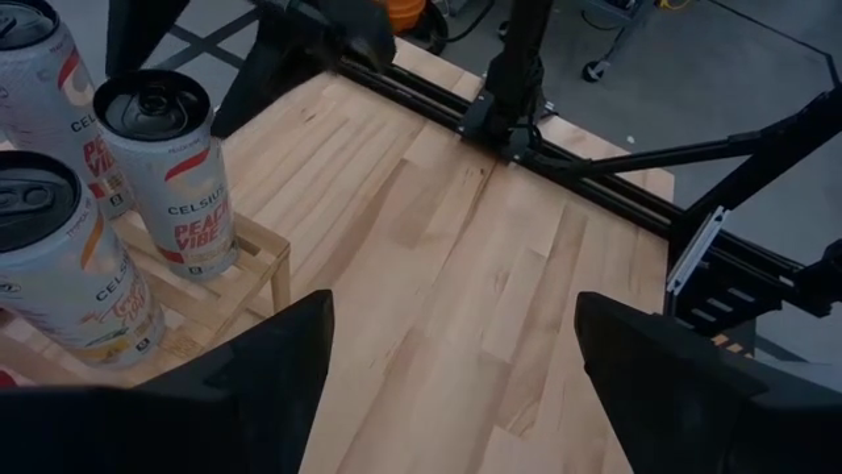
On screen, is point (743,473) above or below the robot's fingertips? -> Below
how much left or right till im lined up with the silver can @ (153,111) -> 15.5 cm left
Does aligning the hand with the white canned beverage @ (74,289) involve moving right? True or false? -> False
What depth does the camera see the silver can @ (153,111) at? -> 22.6 cm
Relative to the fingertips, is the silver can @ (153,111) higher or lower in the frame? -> Higher
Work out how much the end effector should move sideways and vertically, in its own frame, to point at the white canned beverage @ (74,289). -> 17.8 cm left, 3.5 cm down
